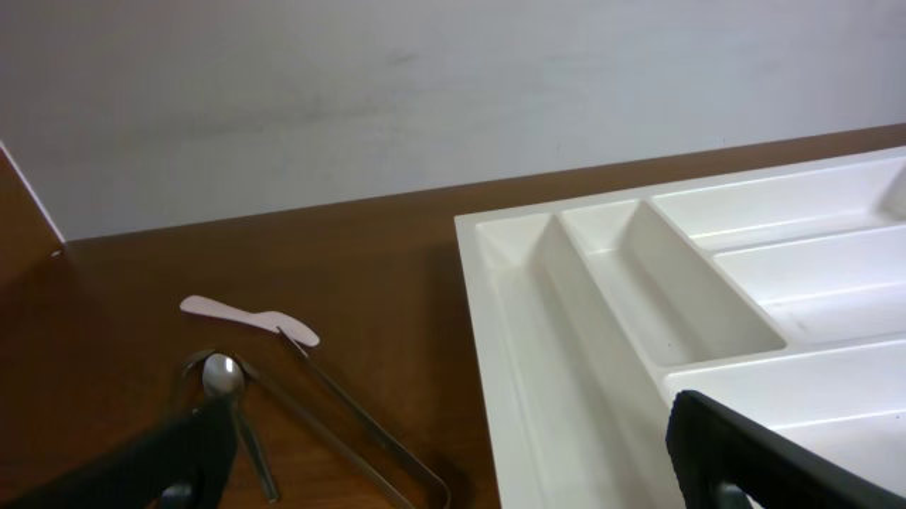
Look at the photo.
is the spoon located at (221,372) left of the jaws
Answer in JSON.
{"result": true}

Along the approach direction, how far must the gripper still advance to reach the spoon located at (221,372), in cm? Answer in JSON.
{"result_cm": 19.8}

